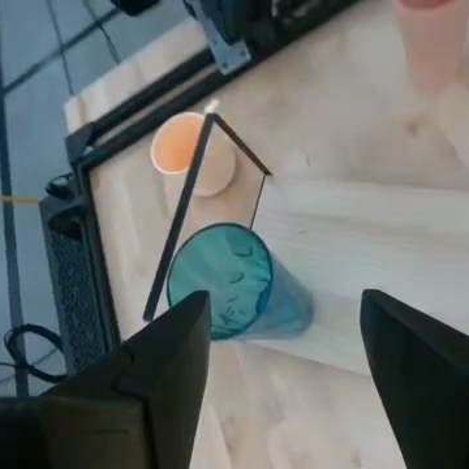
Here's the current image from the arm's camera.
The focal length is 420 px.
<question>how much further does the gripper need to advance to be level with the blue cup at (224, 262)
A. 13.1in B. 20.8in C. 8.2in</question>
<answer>C</answer>
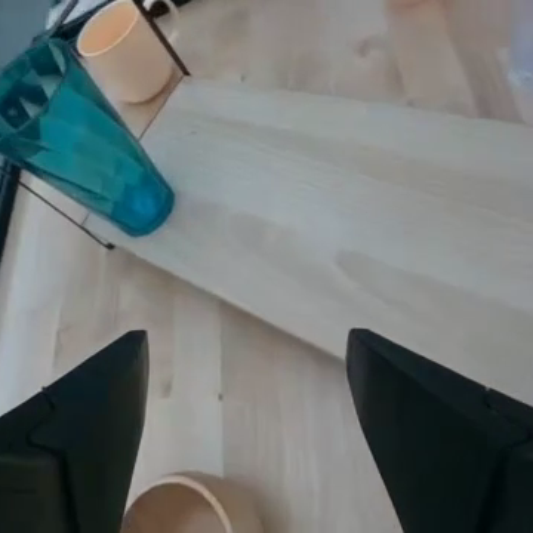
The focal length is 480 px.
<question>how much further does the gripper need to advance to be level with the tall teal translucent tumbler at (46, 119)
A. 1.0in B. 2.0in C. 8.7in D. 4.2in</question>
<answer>C</answer>
